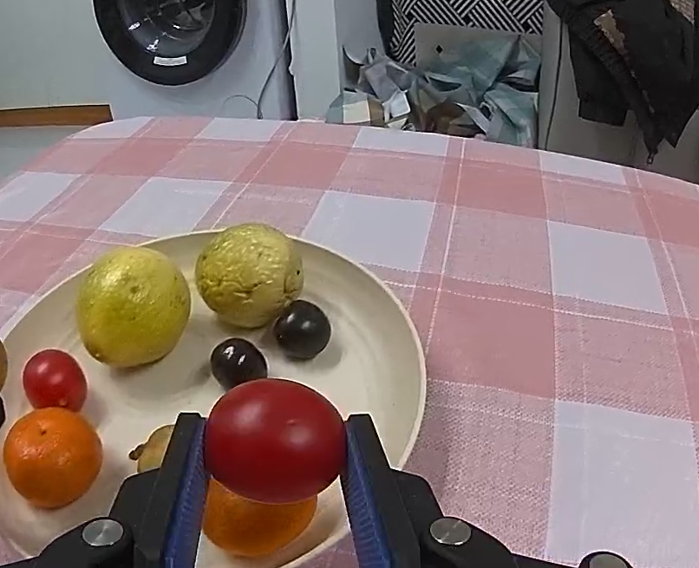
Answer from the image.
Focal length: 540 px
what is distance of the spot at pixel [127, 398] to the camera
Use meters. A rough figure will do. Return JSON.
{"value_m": 0.22}
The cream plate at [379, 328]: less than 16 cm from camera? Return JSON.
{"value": false}
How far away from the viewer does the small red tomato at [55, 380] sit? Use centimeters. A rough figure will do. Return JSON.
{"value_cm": 20}
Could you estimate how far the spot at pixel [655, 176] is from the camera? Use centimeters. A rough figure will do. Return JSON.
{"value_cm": 39}
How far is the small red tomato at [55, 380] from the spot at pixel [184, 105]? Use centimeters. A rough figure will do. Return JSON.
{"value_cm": 134}
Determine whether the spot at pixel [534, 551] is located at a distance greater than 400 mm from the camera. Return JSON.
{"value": false}
